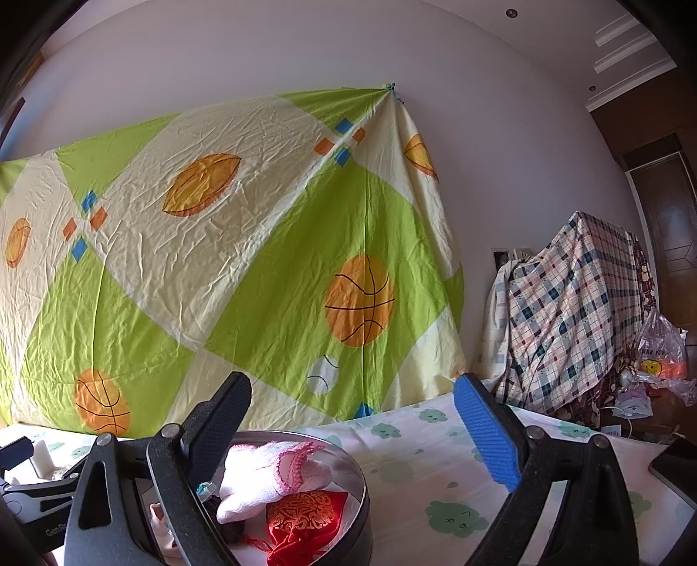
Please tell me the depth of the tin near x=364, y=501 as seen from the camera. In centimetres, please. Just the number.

15.9

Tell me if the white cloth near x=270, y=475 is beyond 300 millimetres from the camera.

No

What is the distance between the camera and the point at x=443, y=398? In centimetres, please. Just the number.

49.5

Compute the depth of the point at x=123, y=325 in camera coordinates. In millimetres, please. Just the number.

334

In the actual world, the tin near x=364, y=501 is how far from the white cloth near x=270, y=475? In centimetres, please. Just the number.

7.3

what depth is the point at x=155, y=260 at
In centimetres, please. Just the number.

36.3

